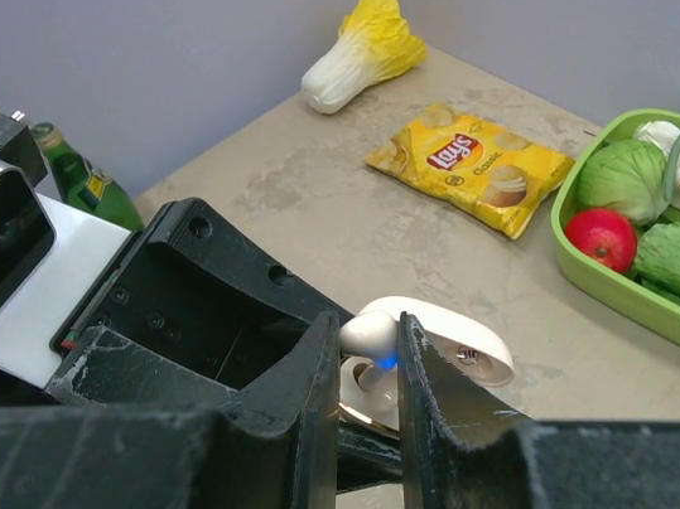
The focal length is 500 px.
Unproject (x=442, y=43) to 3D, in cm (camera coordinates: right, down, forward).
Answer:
(17.4, -35.9, 83.8)

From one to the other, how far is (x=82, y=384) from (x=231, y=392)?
4.1 cm

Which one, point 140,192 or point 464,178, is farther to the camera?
point 140,192

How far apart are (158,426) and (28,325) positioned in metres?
0.147

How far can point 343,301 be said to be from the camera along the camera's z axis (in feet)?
1.899

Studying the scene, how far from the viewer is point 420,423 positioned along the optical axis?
0.077m

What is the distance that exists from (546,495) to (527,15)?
786 millimetres

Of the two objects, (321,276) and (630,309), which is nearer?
(630,309)

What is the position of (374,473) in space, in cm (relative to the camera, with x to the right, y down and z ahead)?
(1.2, 7.5, 16.7)

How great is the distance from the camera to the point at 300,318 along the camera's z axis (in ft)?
0.576

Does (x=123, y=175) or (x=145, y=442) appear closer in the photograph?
(x=145, y=442)

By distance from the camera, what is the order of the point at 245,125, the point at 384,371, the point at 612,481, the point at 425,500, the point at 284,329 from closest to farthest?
1. the point at 612,481
2. the point at 425,500
3. the point at 384,371
4. the point at 284,329
5. the point at 245,125

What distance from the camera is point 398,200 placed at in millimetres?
659

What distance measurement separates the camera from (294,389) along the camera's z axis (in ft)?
0.287

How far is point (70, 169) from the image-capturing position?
55.6 cm

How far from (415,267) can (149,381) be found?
0.469 metres

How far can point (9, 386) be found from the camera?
209mm

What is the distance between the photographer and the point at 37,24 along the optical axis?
0.565m

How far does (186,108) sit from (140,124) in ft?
0.228

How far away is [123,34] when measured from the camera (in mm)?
627

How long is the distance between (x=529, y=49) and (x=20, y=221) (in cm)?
74.1

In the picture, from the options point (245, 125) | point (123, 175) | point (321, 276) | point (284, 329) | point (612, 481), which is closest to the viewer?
point (612, 481)

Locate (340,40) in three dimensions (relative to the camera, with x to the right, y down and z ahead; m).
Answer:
(0.001, -0.324, 0.758)
